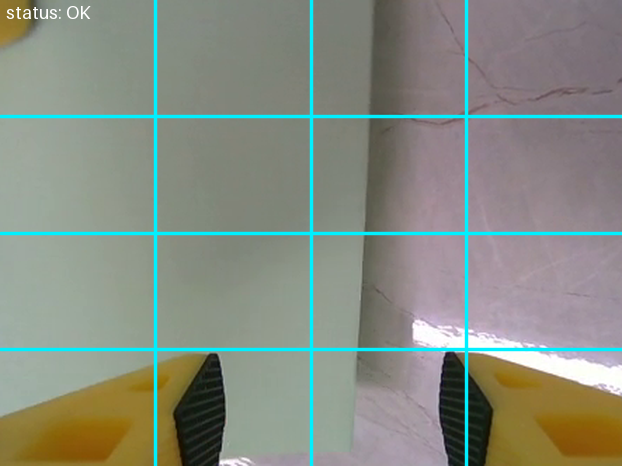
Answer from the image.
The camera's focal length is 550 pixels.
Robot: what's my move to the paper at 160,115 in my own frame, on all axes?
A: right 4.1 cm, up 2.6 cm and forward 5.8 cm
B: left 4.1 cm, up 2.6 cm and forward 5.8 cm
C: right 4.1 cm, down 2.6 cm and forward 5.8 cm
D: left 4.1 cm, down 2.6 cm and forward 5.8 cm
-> B
